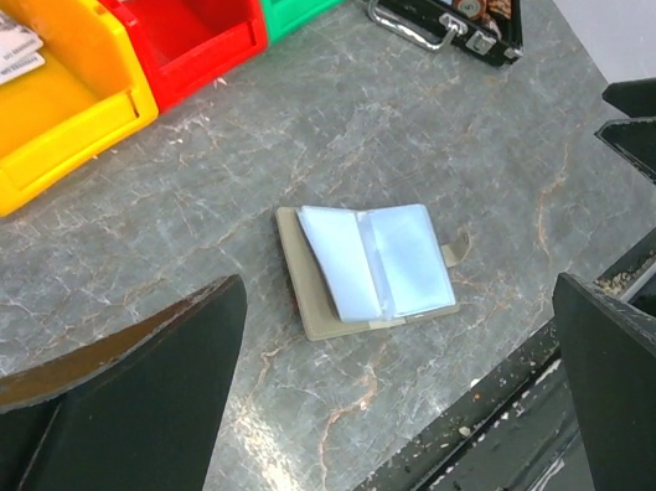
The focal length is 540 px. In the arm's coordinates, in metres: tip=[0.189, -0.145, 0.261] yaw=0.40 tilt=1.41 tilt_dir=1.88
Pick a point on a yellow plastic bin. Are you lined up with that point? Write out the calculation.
Yellow plastic bin: pixel (88, 115)
Going straight down, the gripper lands at: (208, 414)
Gap right in the image ~ -0.110 m
Gap up in the image ~ 0.163 m
Image right, in the arm's axes = (cos(yaw), sin(yaw)) = (cos(0.40), sin(0.40)) = (0.921, 0.389)
Image up, in the arm's axes = (-sin(yaw), cos(yaw)) = (-0.389, 0.921)
Move = gap right * image right + gap up * image up = -0.110 * (0.921, 0.389) + 0.163 * (-0.389, 0.921) = (-0.165, 0.107) m
Target = tip + move = (0.189, -0.145) + (-0.165, 0.107) = (0.024, -0.038) m
Distance to move = sqrt((-0.165)**2 + 0.107**2) = 0.197 m
Lined up (within 0.02 m)? 0.197 >= 0.02, so no
